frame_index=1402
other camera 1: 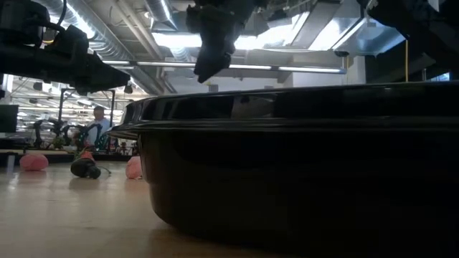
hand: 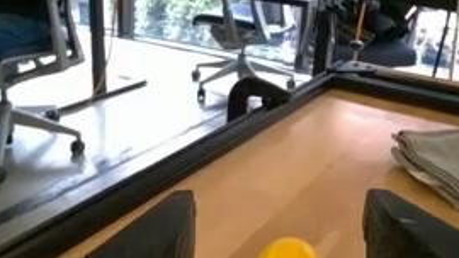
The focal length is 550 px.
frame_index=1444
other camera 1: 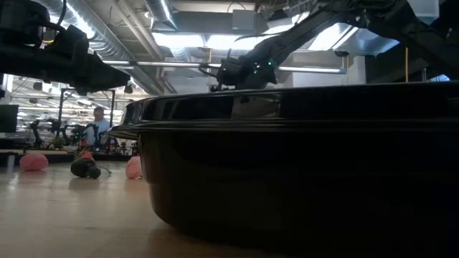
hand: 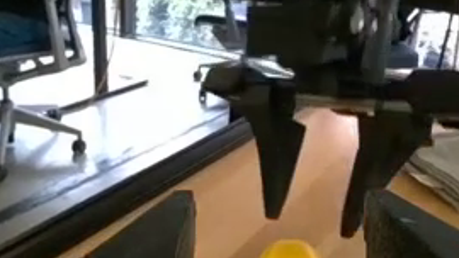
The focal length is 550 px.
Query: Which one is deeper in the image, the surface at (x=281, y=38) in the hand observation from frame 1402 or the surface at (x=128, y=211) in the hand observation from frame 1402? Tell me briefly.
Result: That's the surface at (x=281, y=38) in the hand observation from frame 1402.
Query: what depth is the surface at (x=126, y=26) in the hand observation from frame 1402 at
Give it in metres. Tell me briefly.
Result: 3.70 meters, roughly.
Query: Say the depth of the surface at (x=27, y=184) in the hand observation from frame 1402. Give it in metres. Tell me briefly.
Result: The depth is 2.16 meters.
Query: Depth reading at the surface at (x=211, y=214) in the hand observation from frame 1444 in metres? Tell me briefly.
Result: 0.47 meters.
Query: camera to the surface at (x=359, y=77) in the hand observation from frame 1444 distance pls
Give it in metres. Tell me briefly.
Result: The surface at (x=359, y=77) in the hand observation from frame 1444 sits about 0.34 meters away.
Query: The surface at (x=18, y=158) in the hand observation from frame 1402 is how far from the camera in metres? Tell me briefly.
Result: The surface at (x=18, y=158) in the hand observation from frame 1402 sits about 2.35 meters away.
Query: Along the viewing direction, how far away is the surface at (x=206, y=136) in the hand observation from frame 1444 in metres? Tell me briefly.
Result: The surface at (x=206, y=136) in the hand observation from frame 1444 sits about 0.58 meters away.
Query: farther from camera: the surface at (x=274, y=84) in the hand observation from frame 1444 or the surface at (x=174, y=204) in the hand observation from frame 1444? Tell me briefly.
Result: My answer is the surface at (x=274, y=84) in the hand observation from frame 1444.
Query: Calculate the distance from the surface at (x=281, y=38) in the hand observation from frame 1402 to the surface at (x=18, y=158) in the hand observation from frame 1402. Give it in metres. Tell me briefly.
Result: That's roughly 1.50 meters.
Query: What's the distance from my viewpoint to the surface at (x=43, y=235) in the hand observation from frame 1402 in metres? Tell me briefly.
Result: Roughly 0.40 meters.
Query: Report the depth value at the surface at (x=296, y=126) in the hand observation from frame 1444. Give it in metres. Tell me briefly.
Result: Estimated at 0.38 meters.
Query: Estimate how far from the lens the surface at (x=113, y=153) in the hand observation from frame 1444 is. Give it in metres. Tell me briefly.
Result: It's about 2.42 meters away.
